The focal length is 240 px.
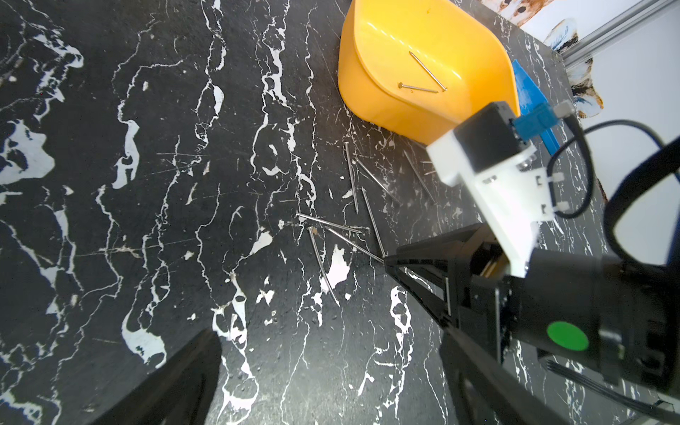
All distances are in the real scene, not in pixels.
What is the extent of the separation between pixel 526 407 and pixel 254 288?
0.174m

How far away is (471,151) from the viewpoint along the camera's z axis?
148 millimetres

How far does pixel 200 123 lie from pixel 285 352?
0.632 feet

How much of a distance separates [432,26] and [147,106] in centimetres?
33.7

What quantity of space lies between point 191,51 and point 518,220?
287mm

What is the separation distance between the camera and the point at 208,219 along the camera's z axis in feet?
0.625

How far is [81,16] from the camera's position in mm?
185

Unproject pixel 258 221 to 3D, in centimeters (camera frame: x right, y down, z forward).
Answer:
(-6.4, 1.1, 20.6)

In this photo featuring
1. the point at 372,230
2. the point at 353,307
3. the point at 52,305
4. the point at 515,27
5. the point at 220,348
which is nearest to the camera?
the point at 220,348

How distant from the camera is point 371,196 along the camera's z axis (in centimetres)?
26.0

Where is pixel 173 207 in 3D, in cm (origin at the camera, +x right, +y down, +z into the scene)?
(-12.2, 0.0, 18.2)

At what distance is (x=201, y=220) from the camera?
7.40 inches

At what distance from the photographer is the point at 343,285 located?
225mm

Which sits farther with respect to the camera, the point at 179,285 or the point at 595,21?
the point at 595,21

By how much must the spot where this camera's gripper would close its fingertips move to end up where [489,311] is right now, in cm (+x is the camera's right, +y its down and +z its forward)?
(8.9, 0.5, 3.8)

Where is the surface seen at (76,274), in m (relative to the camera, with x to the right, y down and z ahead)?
(-0.165, 0.041, 0.153)

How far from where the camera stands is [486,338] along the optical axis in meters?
0.139

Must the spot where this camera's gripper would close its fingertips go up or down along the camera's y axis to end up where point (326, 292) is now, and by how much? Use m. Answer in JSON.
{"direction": "down", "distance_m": 0.022}

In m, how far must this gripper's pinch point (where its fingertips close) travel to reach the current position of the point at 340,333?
0.131

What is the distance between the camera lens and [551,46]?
58.8cm

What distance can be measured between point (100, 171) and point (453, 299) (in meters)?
0.263

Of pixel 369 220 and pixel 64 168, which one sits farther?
pixel 369 220

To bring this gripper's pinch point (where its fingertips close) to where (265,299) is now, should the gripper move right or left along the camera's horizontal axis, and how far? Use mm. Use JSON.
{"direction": "left", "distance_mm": 54}

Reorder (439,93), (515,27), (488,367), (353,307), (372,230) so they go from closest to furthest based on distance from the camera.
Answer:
(488,367) → (353,307) → (372,230) → (439,93) → (515,27)

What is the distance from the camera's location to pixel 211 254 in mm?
186

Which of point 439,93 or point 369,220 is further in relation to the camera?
point 439,93

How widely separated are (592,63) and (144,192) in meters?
0.922
